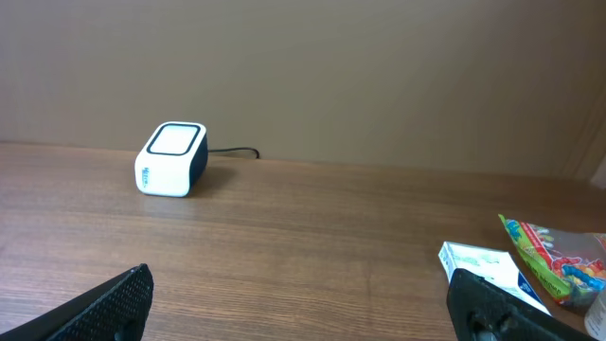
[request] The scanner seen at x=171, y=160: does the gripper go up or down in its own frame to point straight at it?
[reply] down
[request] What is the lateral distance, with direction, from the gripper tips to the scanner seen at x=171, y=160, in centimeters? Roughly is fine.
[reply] 20 centimetres left
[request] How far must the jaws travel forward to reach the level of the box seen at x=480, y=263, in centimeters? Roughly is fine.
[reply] 21 centimetres
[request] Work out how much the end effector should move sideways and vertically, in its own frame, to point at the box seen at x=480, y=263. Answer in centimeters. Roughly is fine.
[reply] 21 centimetres right, then 18 centimetres down
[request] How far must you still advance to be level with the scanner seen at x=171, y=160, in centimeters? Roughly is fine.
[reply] 37 centimetres
